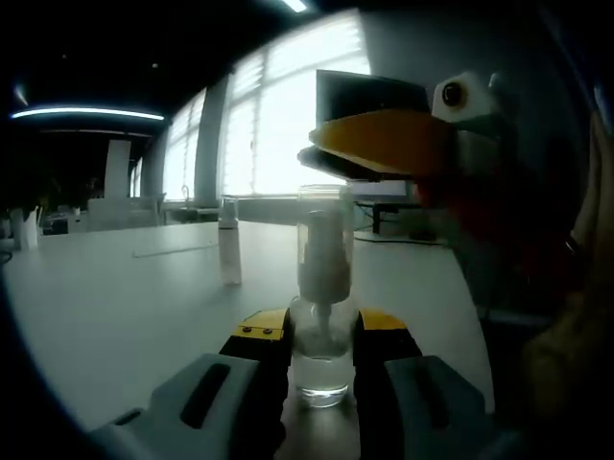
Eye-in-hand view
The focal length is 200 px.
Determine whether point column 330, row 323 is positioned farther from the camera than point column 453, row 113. nope
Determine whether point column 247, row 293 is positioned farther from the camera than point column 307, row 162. yep
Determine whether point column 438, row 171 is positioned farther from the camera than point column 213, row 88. nope
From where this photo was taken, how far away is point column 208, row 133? Approximately 231.4 centimetres.
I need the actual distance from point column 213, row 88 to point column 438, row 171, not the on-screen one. 338.1 centimetres or so.
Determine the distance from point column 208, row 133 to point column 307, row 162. Around 286.6 centimetres, point to point.
